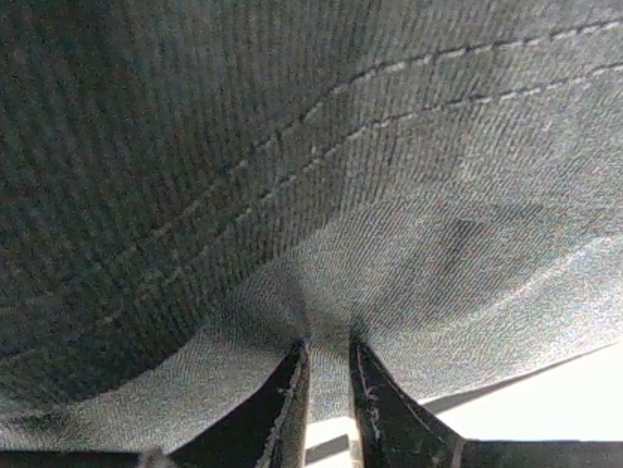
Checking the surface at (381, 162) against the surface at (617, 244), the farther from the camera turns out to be the surface at (617, 244).
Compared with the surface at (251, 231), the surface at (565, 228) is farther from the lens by 42 mm.
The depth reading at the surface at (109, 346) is 81 mm.
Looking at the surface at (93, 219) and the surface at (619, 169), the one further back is the surface at (619, 169).
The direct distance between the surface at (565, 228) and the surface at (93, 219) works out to 97 mm.
